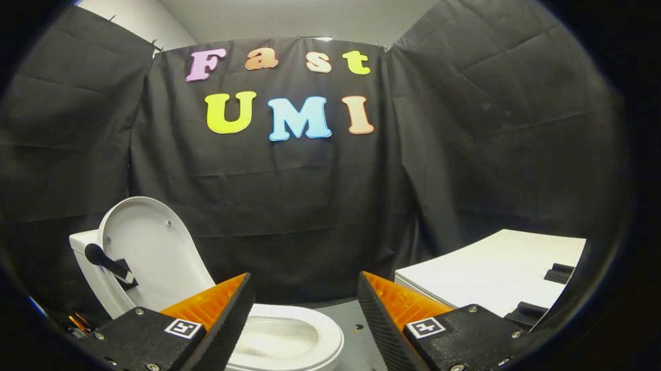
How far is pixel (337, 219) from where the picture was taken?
1.292 m.
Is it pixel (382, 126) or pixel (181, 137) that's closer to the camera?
Pixel (181, 137).
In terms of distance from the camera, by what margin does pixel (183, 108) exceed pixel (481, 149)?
0.263 m.
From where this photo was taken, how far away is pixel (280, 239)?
1.189 m.
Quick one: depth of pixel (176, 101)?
1.065 m.
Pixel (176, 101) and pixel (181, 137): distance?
0.309 m.
